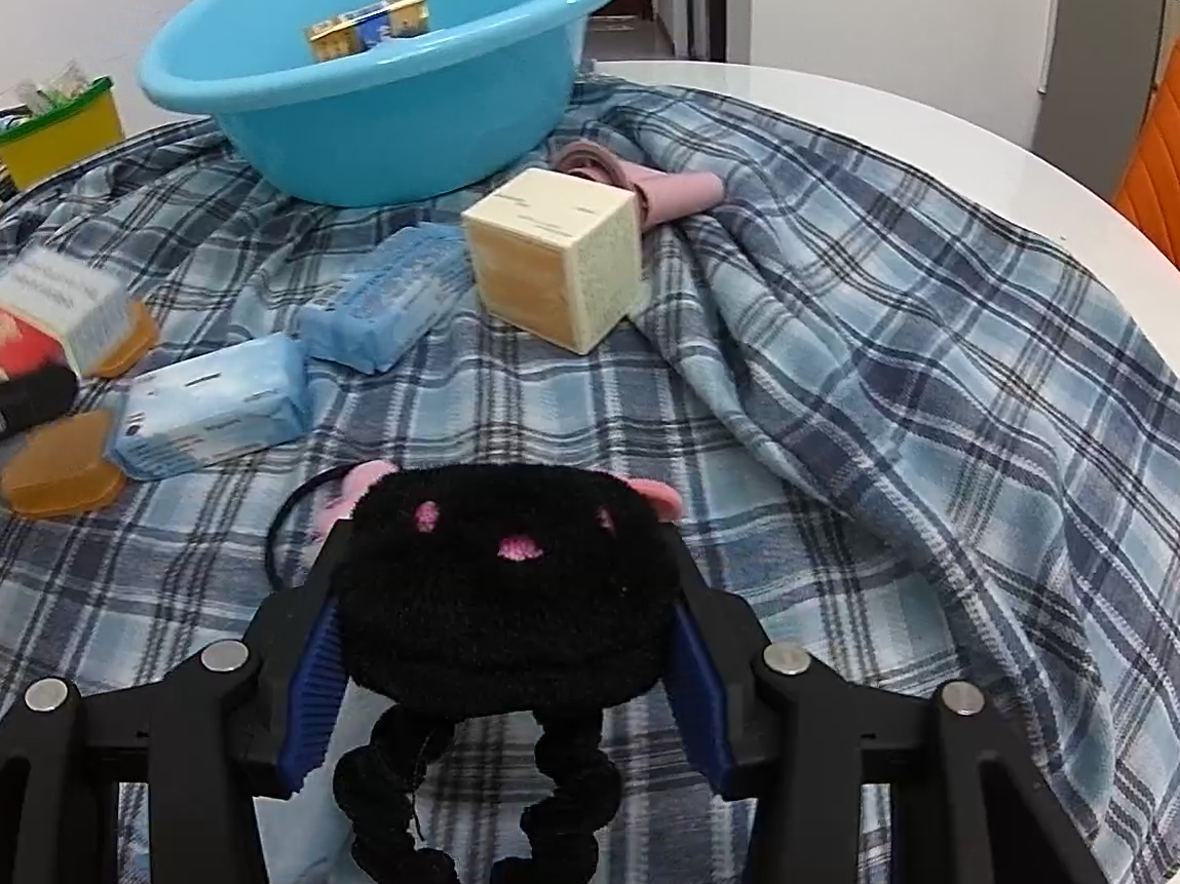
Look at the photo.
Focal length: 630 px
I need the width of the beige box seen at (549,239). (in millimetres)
65

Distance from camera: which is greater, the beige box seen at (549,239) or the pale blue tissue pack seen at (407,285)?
pale blue tissue pack

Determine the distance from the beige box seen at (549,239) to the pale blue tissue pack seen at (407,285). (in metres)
0.066

